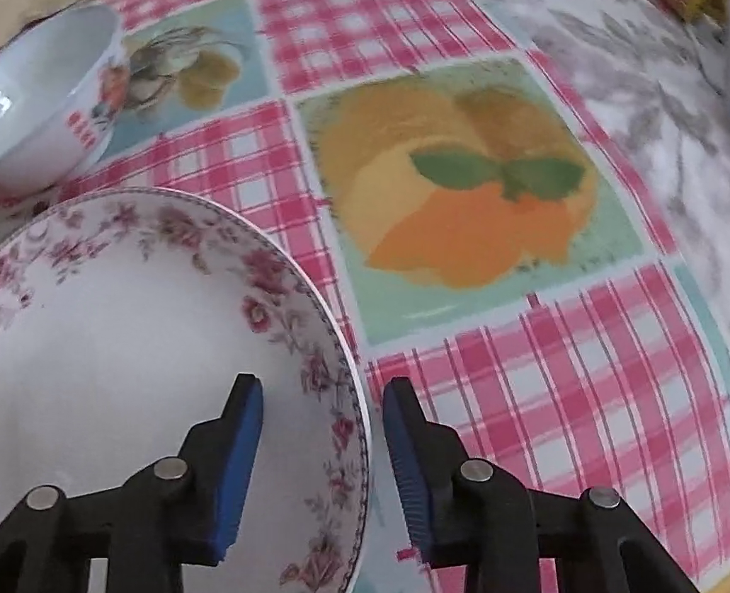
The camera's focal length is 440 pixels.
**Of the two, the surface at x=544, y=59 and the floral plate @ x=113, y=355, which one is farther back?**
surface at x=544, y=59

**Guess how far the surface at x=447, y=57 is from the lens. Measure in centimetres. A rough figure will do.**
18

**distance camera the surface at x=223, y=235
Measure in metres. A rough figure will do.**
0.13

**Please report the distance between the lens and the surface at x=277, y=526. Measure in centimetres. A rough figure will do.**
11

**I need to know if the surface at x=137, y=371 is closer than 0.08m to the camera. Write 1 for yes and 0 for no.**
0

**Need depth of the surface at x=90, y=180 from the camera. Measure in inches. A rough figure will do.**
7

